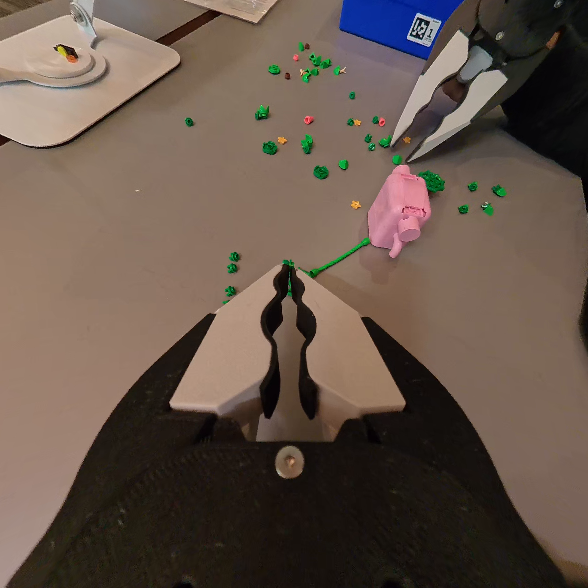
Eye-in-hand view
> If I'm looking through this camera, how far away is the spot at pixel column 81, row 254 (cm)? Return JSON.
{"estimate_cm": 19.3}
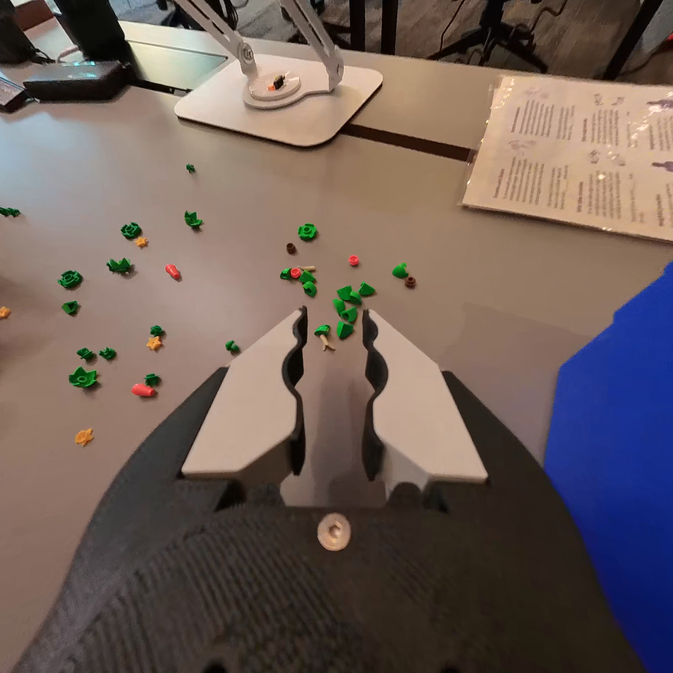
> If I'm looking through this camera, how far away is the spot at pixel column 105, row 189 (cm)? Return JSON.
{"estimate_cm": 29.2}
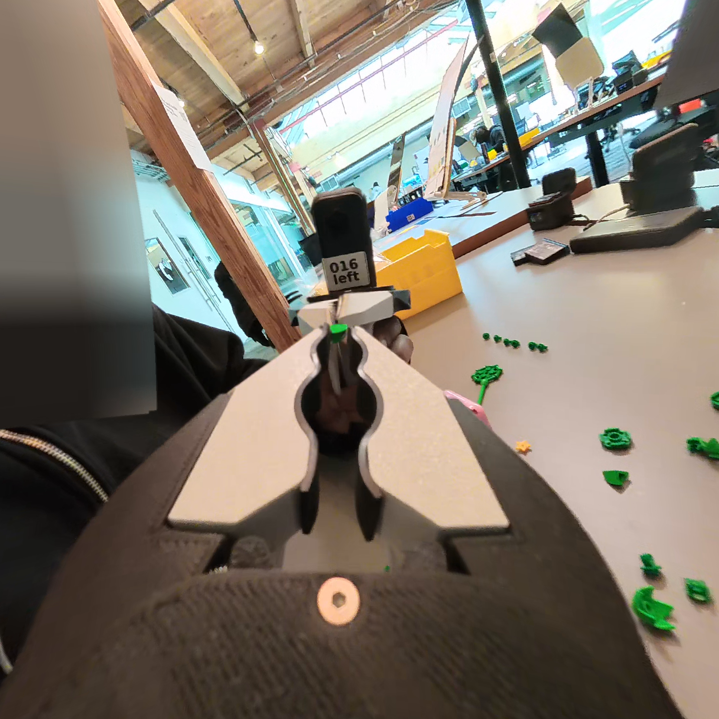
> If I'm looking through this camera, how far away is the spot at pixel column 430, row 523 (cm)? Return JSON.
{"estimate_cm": 6.5}
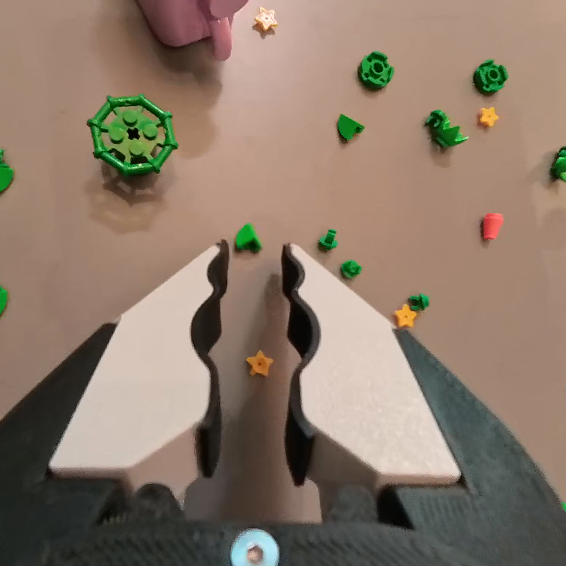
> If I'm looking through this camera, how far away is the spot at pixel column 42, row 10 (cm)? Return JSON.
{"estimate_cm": 14.5}
